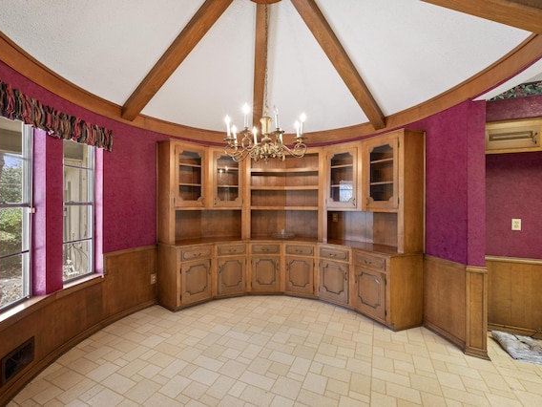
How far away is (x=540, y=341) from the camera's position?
8.82 feet

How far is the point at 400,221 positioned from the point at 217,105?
2.83 m

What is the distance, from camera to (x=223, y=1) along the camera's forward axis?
6.70 ft

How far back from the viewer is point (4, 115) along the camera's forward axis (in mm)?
1699

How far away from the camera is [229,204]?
3.82 metres

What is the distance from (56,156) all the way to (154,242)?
162 centimetres

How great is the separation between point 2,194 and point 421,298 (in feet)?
14.0

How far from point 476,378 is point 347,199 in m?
2.19

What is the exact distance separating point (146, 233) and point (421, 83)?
385 centimetres

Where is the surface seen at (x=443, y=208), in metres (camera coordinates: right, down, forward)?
(1.91, 0.06, 2.74)

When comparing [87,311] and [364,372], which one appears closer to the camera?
[364,372]

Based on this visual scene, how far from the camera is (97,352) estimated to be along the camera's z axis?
2.38m

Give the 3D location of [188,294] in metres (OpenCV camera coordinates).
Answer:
(-1.15, 1.26, 3.36)

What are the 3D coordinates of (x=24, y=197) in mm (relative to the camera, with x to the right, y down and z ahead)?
(-2148, -54, 2092)

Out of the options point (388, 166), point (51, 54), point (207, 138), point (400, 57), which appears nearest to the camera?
point (51, 54)

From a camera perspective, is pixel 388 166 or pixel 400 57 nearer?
pixel 400 57

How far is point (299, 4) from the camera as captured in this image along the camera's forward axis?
7.01ft

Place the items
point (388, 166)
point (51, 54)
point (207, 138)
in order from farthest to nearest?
point (207, 138), point (388, 166), point (51, 54)

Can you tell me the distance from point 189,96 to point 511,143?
375 cm

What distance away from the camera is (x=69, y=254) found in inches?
102

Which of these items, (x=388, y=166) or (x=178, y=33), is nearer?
(x=178, y=33)

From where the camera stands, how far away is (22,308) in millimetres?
1897

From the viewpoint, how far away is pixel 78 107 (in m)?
2.52
